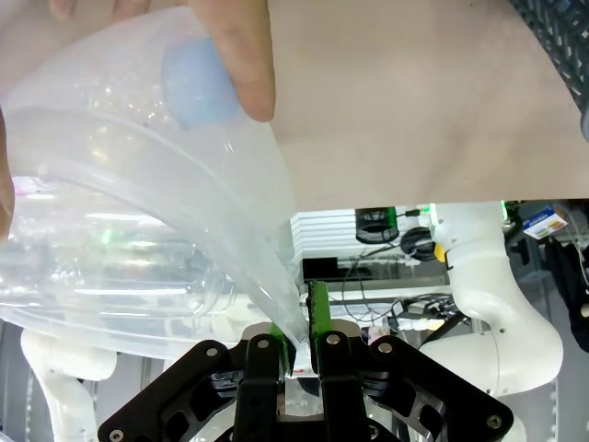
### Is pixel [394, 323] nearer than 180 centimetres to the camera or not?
Yes.

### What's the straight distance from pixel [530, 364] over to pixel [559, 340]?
6.7 centimetres.

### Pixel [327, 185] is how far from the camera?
38.2 centimetres.

